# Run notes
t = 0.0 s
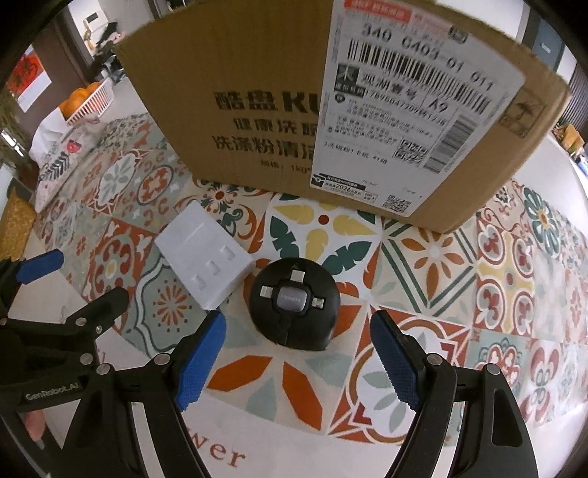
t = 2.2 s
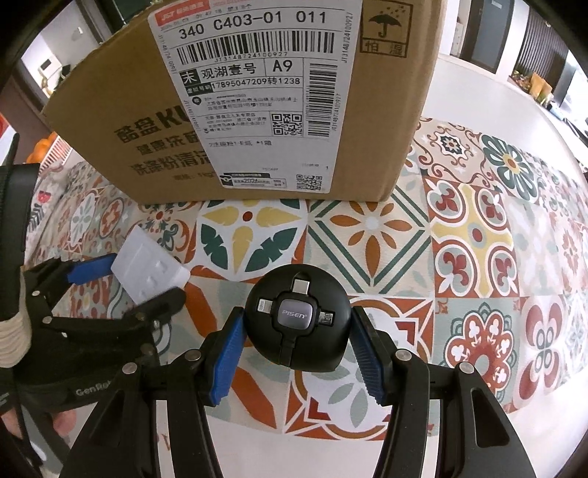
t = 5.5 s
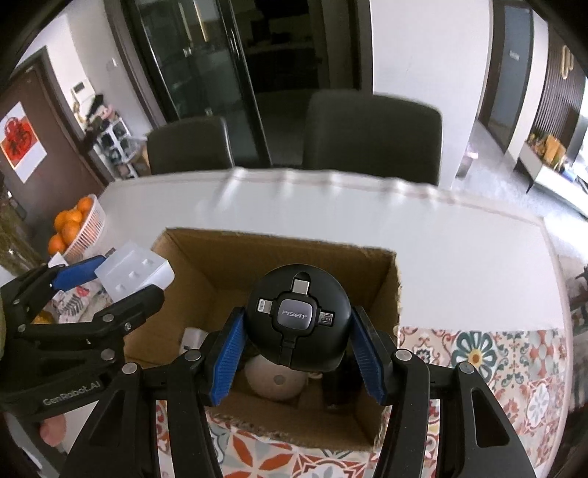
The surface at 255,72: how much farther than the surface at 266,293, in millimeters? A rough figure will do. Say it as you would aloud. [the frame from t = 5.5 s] Two thousand two hundred forty-eight millimetres.
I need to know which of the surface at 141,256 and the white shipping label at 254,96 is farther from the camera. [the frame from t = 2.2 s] The surface at 141,256.
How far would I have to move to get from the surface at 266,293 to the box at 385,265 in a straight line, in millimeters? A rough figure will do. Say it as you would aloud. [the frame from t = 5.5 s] One hundred twelve millimetres.
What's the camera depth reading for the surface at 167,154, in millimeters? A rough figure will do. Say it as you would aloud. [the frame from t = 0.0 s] Two hundred nineteen millimetres.
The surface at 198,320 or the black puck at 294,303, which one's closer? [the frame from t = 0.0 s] The black puck at 294,303.
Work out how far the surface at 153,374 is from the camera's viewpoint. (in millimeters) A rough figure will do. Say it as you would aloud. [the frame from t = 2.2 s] Sixty-two millimetres.
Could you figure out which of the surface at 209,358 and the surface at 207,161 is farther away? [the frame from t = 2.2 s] The surface at 207,161.
